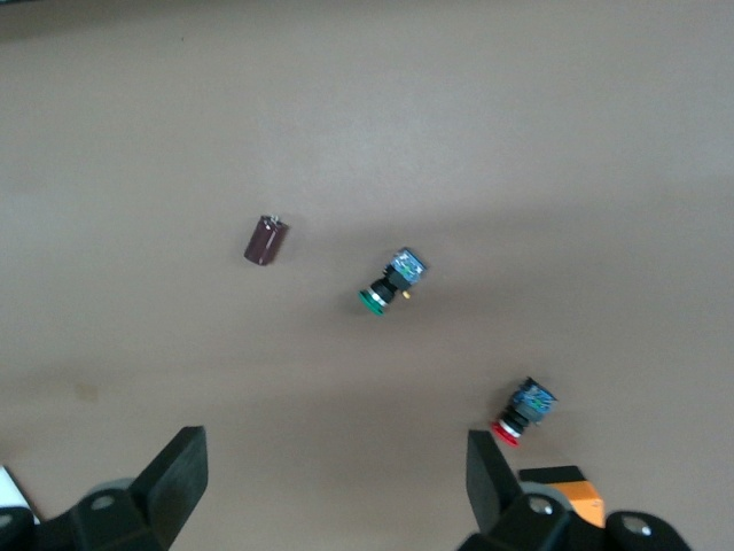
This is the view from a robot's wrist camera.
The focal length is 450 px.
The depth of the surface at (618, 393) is 53 cm.
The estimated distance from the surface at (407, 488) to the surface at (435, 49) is 52 cm.
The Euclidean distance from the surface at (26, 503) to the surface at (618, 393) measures 79 cm.
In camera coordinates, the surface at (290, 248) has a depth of 52 cm.
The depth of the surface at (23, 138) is 51 cm.
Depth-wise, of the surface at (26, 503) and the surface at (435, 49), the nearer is the surface at (435, 49).
